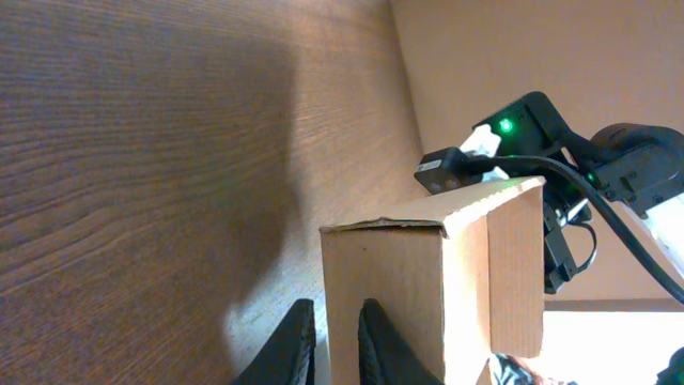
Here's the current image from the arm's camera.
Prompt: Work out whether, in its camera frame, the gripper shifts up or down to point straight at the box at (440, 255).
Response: up

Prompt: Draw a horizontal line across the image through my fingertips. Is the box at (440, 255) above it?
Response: yes

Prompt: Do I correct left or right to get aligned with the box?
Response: right

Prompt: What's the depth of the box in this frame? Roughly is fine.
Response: approximately 8 centimeters

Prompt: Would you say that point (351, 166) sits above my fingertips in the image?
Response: yes

